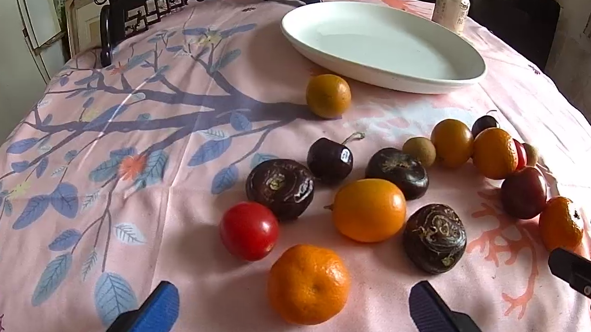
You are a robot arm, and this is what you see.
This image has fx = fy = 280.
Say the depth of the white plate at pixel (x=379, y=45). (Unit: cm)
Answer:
31.6 centimeters
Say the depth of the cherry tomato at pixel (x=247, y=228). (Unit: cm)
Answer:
13.7 centimeters
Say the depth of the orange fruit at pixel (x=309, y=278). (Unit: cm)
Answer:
11.7 centimeters
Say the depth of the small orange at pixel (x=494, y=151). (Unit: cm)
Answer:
16.4 centimeters
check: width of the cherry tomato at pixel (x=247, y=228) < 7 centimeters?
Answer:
yes
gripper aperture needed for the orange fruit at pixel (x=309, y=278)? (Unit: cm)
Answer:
3.6 centimeters
